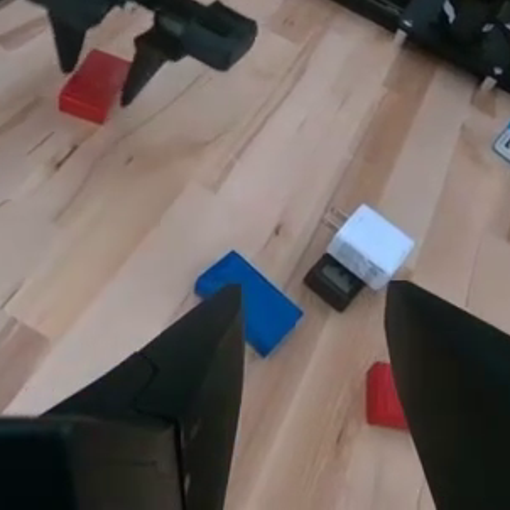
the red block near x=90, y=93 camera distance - 40 cm
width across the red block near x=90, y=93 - 4 cm
